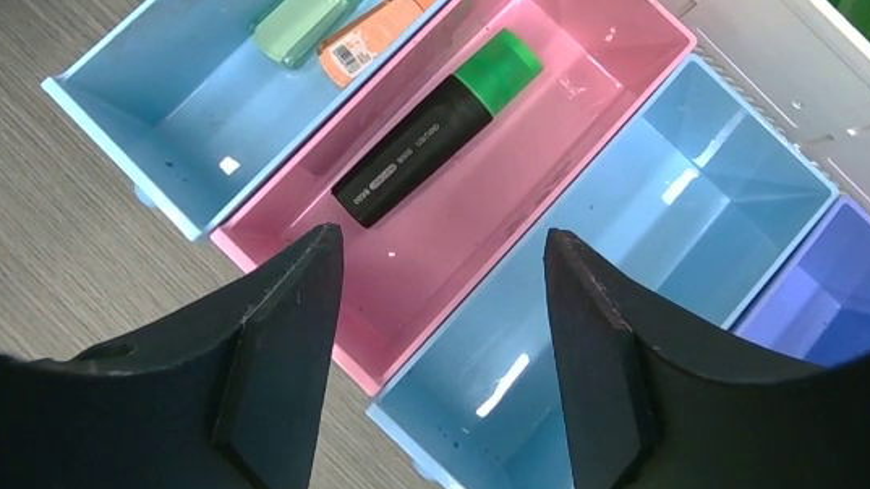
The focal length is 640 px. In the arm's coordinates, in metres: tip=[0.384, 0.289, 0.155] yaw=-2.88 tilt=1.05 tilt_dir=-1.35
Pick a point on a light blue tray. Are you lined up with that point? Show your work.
Light blue tray: pixel (175, 94)
Spot straight below the gripper: (422, 259)
Gap right in the image: about -0.106 m
Gap up in the image: about 0.067 m
Image right, in the arm's axes = (cos(yaw), sin(yaw)) = (cos(-2.88), sin(-2.88)) = (-0.966, -0.259)
Image up, in the arm's axes = (-sin(yaw), cos(yaw)) = (0.259, -0.966)
Move = gap right * image right + gap up * image up = -0.106 * (-0.966, -0.259) + 0.067 * (0.259, -0.966) = (0.120, -0.037) m
Goal = tip + move = (0.384, 0.289) + (0.120, -0.037) = (0.504, 0.252) m
Distance to move = sqrt(0.120^2 + (-0.037)^2) = 0.126 m
Lined up (within 0.02 m)? 0.126 >= 0.02, so no
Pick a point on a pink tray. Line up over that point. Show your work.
Pink tray: pixel (606, 42)
Spot straight below the gripper: (422, 259)
Gap right in the image: about 0.077 m
Gap up in the image: about 0.092 m
Image right, in the arm's axes = (cos(yaw), sin(yaw)) = (cos(-2.88), sin(-2.88)) = (-0.966, -0.259)
Image up, in the arm's axes = (-sin(yaw), cos(yaw)) = (0.259, -0.966)
Move = gap right * image right + gap up * image up = 0.077 * (-0.966, -0.259) + 0.092 * (0.259, -0.966) = (-0.051, -0.109) m
Goal = tip + move = (0.384, 0.289) + (-0.051, -0.109) = (0.333, 0.180) m
Distance to move = sqrt((-0.051)^2 + (-0.109)^2) = 0.120 m
Lined up before the move (within 0.02 m)? 0.120 >= 0.02, so no
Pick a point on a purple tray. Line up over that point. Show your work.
Purple tray: pixel (851, 293)
Spot straight below the gripper: (422, 259)
Gap right in the image: about 0.187 m
Gap up in the image: about -0.014 m
Image right, in the arm's axes = (cos(yaw), sin(yaw)) = (cos(-2.88), sin(-2.88)) = (-0.966, -0.259)
Image up, in the arm's axes = (-sin(yaw), cos(yaw)) = (0.259, -0.966)
Move = gap right * image right + gap up * image up = 0.187 * (-0.966, -0.259) + (-0.014) * (0.259, -0.966) = (-0.184, -0.035) m
Goal = tip + move = (0.384, 0.289) + (-0.184, -0.035) = (0.200, 0.254) m
Distance to move = sqrt((-0.184)^2 + (-0.035)^2) = 0.187 m
Lined up before the move (within 0.02 m)? 0.187 >= 0.02, so no
